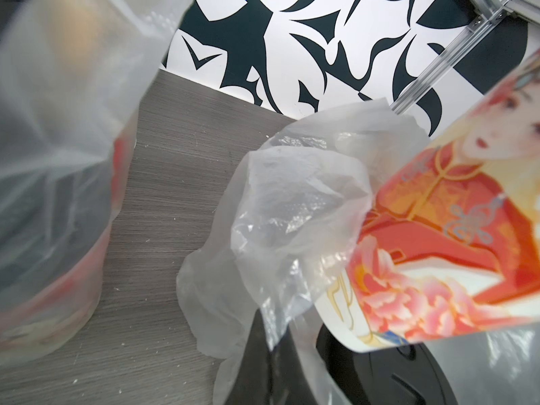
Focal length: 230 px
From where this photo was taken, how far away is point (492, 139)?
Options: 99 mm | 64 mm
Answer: 64 mm
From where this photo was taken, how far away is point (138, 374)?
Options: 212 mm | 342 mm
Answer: 212 mm
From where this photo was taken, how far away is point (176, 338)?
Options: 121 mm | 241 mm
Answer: 241 mm
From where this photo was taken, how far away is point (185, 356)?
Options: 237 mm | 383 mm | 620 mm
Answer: 237 mm
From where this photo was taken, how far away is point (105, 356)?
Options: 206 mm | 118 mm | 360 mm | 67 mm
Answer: 206 mm
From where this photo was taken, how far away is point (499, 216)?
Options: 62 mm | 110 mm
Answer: 62 mm
